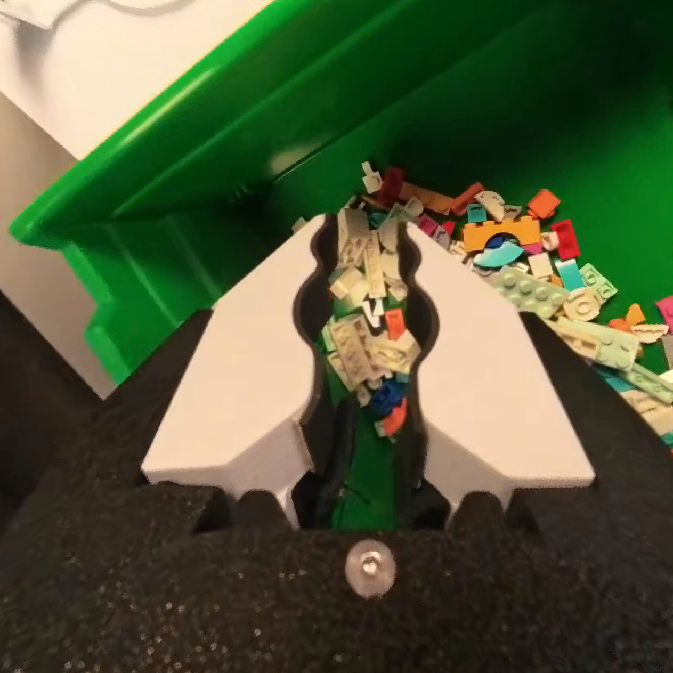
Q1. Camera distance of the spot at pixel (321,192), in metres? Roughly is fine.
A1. 0.19 metres

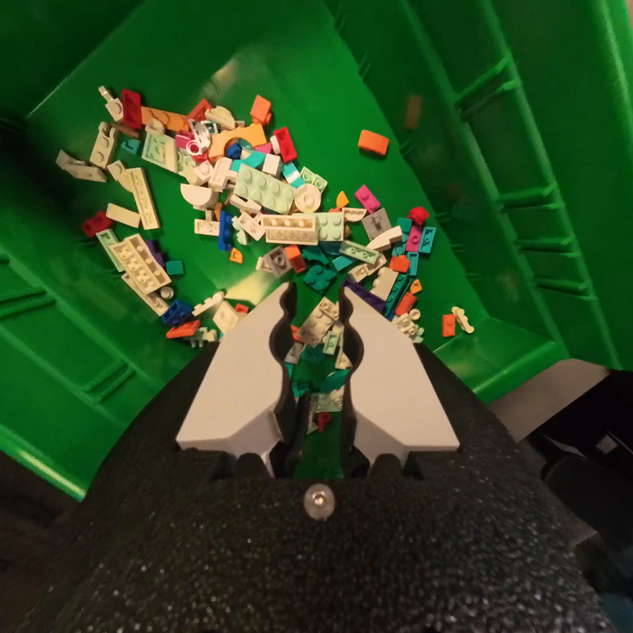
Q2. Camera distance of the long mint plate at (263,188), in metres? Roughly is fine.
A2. 0.15 metres

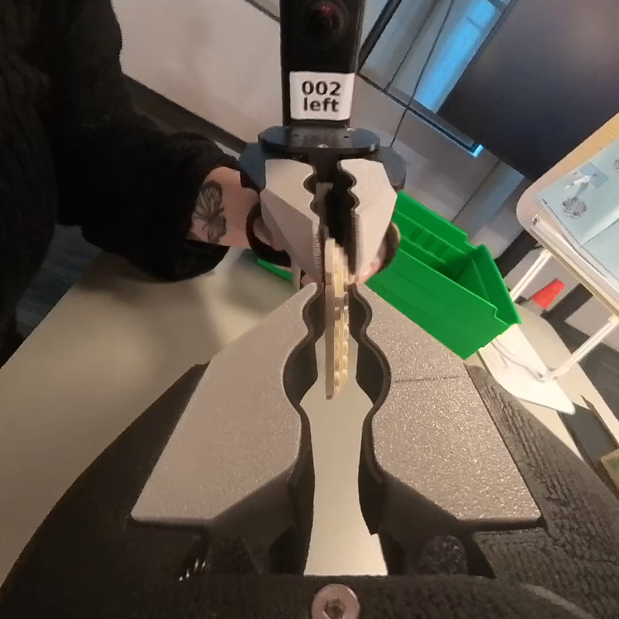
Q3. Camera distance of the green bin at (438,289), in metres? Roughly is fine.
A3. 0.42 metres

